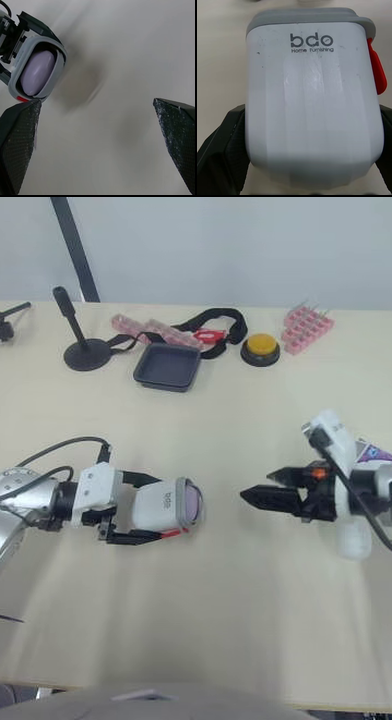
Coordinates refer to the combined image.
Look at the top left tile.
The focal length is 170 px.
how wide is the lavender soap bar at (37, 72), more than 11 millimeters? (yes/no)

yes

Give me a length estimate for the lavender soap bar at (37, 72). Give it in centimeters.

close to 4.9 centimeters

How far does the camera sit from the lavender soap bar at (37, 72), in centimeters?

I'd estimate 16.6 centimeters.

